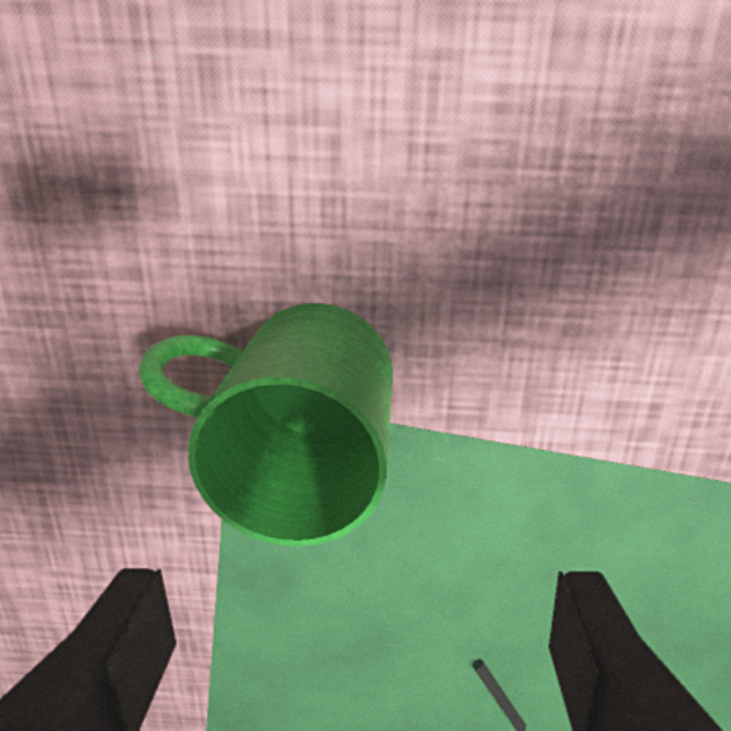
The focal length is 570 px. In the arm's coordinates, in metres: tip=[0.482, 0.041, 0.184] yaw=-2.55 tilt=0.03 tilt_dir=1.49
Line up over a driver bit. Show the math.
Driver bit: pixel (498, 695)
Spot straight below the gripper: (387, 332)
Error right in the image ≈ 0.075 m
Error up in the image ≈ -0.271 m
Image right, in the arm's axes = (cos(yaw), sin(yaw)) = (cos(-2.55), sin(-2.55)) = (-0.830, -0.558)
Image up, in the arm's axes = (-sin(yaw), cos(yaw)) = (0.558, -0.830)
Move = error right × image right + error up × image up = 0.075 × (-0.830, -0.558) + (-0.271) × (0.558, -0.830) = (-0.213, 0.183) m
Goal = tip + move = (0.482, 0.041) + (-0.213, 0.183) = (0.269, 0.224) m
Length of the move = √((-0.213)² + 0.183²) = 0.281 m
Already lined up (within 0.02 m)? 0.281 ≥ 0.02, so no
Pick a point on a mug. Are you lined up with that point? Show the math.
Mug: pixel (288, 434)
Spot straight below the gripper: (387, 332)
Error right in the image ≈ -0.056 m
Error up in the image ≈ -0.056 m
Image right, in the arm's axes = (cos(yaw), sin(yaw)) = (cos(-2.55), sin(-2.55)) = (-0.830, -0.558)
Image up, in the arm's axes = (-sin(yaw), cos(yaw)) = (0.558, -0.830)
Move = error right × image right + error up × image up = -0.056 × (-0.830, -0.558) + (-0.056) × (0.558, -0.830) = (0.015, 0.078) m
Goal = tip + move = (0.482, 0.041) + (0.015, 0.078) = (0.497, 0.119) m
Length of the move = √(0.015² + 0.078²) = 0.079 m
Lined up (within 0.02 m)? 0.079 ≥ 0.02, so no
